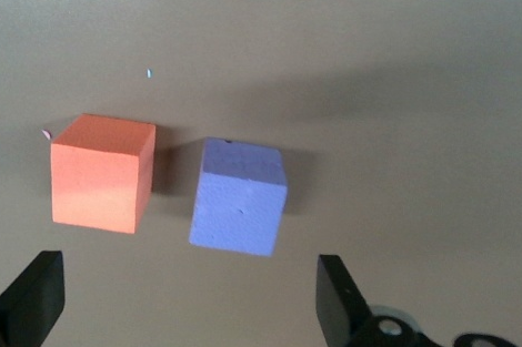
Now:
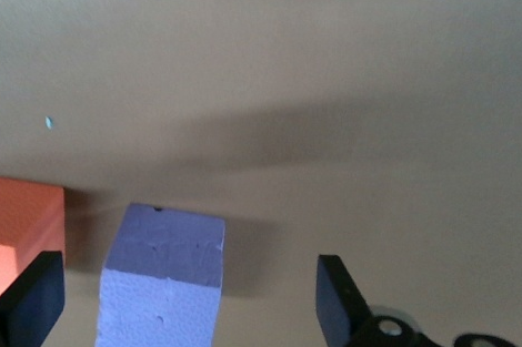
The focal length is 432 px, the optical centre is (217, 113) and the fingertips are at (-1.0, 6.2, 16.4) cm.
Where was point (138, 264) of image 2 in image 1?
[225, 171]
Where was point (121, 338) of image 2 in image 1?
[211, 227]
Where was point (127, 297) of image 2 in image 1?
[218, 194]
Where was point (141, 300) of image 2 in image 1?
[228, 197]
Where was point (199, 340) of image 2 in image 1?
[268, 228]
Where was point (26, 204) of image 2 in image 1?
[134, 133]
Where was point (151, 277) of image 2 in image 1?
[237, 178]
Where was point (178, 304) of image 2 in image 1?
[255, 199]
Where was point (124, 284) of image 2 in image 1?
[217, 184]
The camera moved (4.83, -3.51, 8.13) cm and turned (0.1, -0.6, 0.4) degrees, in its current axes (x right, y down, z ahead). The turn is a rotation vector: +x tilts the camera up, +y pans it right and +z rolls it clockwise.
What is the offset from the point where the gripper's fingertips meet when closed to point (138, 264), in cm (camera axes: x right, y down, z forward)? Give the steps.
Same point in image 1: (225, 171)
Lens distortion: small
Without the rotation = (225, 171) rotated by (-0.1, 0.6, -0.4) degrees = (230, 172)
Disparity in x = 230 − 138 = 92 px
Pixels from centre = 230 − 217 = 13 px
Depth = (focal length × move right − pixels from centre × move ahead) / disparity = (432 × 4.83 − 13 × 8.13) / 92 = (2086.56 − 105.69) / 92 = 1980.87 / 92 = 21.5 cm
Right of the camera = (x − centre x) × depth / focal length = (138 − 217) × 21.5 / 432 = -3.9 cm
Down from the camera = (y − centre y) × depth / focal length = (264 − 113) × 21.5 / 432 = 7.5 cm
Offset = (right, down, depth) − fingertips = (-3.9, 7.5, 21.5) − (-1.0, 6.2, 16.4) = (-2.9, 1.3, 5.1) cm
Is that point where the fingertips would close? no
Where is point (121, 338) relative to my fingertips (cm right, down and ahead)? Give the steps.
Same point in image 1: (211, 227)
Lens distortion: small
Without the rotation = (211, 227) rotated by (-0.1, 0.6, -0.4) degrees = (216, 228)
Disparity in y = 228 − 338 = -110 px
Pixels from centre = 228 − 113 = 115 px
Depth = (focal length × move down − pixels from centre × move ahead) / disparity = (432 × (-3.51) − 115 × 8.13) / (-110) = (-1516.32 − 934.95) / (-110) = -2451.27 / (-110) = 22.3 cm
Right of the camera = (x − centre x) × depth / focal length = (121 − 217) × 22.3 / 432 = -5.0 cm
Down from the camera = (y − centre y) × depth / focal length = (338 − 113) × 22.3 / 432 = 11.6 cm
Offset = (right, down, depth) − fingertips = (-5.0, 11.6, 22.3) − (-1.0, 6.2, 16.4) = (-4.0, 5.4, 5.9) cm
Is that point where the fingertips would close? no
